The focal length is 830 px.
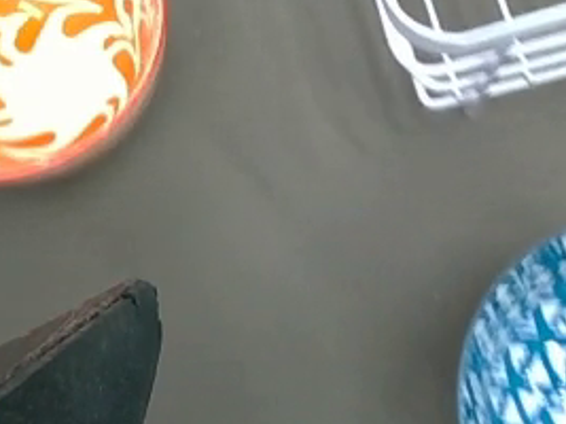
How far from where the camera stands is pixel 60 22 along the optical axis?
1.151ft

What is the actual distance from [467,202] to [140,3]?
14.8cm

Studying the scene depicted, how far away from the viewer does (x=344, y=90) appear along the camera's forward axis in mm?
345

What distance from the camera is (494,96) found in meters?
0.337

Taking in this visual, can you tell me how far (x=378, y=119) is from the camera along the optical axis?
1.114 feet

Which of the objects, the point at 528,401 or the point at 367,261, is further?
the point at 367,261

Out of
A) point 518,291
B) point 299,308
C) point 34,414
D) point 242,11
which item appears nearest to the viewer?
point 34,414

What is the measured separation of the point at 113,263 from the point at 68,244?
20 millimetres

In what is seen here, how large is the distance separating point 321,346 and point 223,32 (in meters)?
0.140

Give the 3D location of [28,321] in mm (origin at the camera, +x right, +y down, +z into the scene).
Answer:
(-98, 42, 337)

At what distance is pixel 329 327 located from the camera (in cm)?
32.1

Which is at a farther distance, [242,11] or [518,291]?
[242,11]

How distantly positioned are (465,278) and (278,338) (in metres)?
0.076

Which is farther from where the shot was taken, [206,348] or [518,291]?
[206,348]

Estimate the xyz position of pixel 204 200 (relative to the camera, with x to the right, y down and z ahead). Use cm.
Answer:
(-3.1, -0.5, 34.0)

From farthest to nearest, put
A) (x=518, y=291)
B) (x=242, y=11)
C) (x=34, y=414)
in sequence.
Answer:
(x=242, y=11) → (x=518, y=291) → (x=34, y=414)

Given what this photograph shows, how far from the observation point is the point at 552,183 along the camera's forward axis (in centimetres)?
32.3

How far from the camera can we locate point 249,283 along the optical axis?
0.329 metres

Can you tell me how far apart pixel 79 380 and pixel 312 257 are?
21.4cm

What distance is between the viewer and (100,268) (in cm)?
33.9

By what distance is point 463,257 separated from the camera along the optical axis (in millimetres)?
320

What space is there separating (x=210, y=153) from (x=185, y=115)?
0.020 meters

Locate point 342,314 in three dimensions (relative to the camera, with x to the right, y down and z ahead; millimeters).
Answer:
(23, 40, 321)
